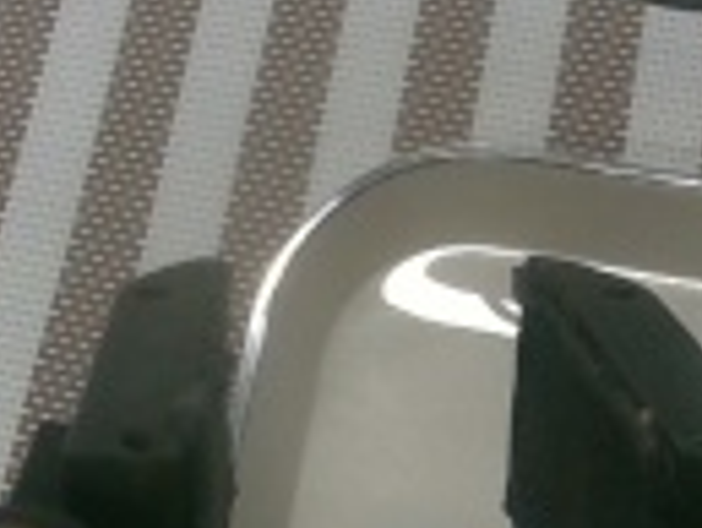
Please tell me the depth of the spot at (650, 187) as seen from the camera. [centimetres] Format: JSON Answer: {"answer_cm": 16.2}
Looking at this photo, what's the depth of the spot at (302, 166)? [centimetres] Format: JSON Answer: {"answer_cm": 17.9}
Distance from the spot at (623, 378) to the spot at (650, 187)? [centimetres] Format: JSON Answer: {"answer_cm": 8.4}
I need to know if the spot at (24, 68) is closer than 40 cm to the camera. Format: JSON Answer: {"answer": true}
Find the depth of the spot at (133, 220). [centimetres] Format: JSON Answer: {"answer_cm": 17.7}
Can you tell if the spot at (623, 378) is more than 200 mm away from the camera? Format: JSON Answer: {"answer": false}
